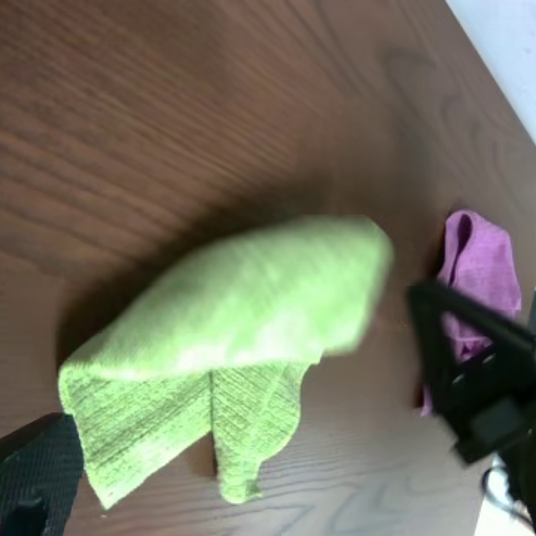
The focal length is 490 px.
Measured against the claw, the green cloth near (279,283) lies left.
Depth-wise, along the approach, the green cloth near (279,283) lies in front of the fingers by nineteen centimetres.
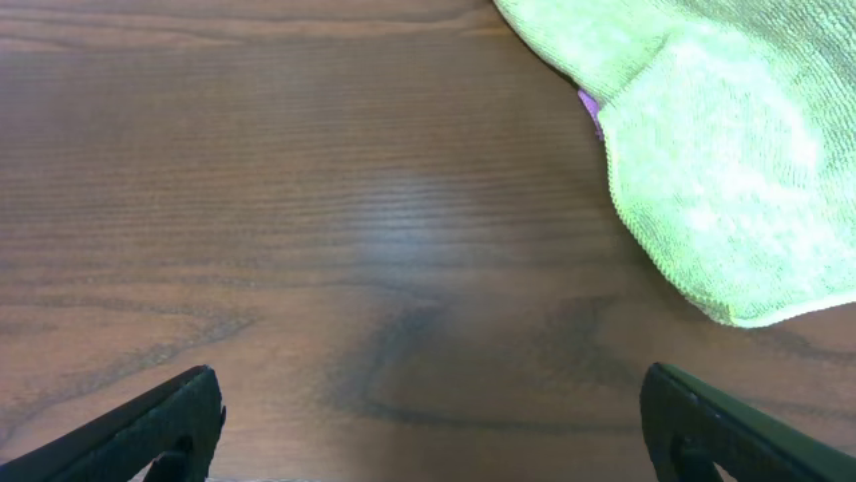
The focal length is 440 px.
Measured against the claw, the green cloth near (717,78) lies right.
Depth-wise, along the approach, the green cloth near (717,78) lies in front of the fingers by fifteen centimetres.
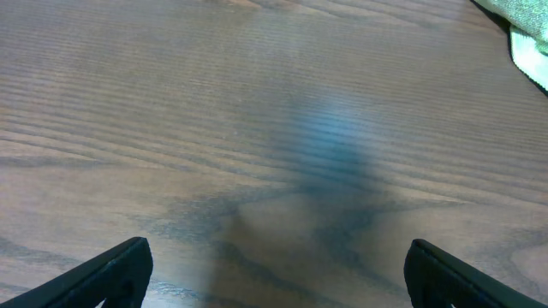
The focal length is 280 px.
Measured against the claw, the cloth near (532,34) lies right.
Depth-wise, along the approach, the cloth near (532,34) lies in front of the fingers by twenty-one centimetres.
